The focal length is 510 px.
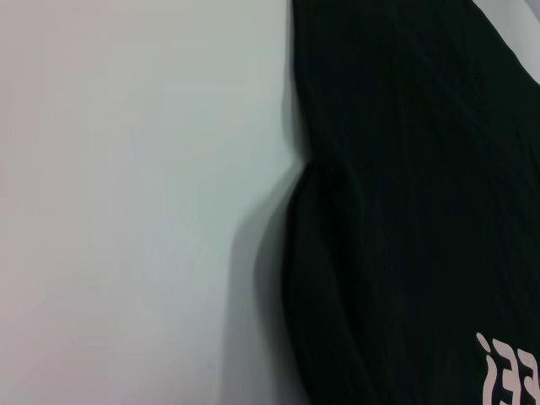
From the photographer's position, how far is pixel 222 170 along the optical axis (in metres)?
0.22

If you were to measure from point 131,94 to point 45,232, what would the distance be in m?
0.07

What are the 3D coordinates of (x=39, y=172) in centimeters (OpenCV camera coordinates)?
(-6.8, -1.0, 15.8)

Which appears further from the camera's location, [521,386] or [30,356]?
[521,386]

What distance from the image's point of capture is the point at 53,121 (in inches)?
6.59

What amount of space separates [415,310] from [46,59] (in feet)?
0.70

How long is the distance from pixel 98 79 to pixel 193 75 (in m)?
0.05

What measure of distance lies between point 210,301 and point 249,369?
0.03 m

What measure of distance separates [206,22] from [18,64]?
0.333ft

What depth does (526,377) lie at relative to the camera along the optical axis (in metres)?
0.35

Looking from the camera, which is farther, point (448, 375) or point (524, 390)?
point (524, 390)

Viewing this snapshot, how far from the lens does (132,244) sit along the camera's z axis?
0.566 ft

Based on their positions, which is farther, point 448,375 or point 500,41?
point 500,41

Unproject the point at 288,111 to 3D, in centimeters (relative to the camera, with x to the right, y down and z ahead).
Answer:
(1.3, -4.9, 26.7)

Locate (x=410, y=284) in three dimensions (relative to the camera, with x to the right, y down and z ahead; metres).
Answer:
(0.080, 0.043, 0.282)

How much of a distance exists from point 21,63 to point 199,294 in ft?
0.32

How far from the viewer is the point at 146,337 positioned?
164mm

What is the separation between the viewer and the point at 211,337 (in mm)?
182

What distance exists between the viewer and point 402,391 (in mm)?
237

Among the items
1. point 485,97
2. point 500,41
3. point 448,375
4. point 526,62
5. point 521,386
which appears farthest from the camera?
point 526,62

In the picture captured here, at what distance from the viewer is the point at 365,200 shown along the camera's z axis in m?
0.28

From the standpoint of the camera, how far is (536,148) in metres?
0.58

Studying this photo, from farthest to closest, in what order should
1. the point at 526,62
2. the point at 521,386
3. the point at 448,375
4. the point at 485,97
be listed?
the point at 526,62 → the point at 485,97 → the point at 521,386 → the point at 448,375
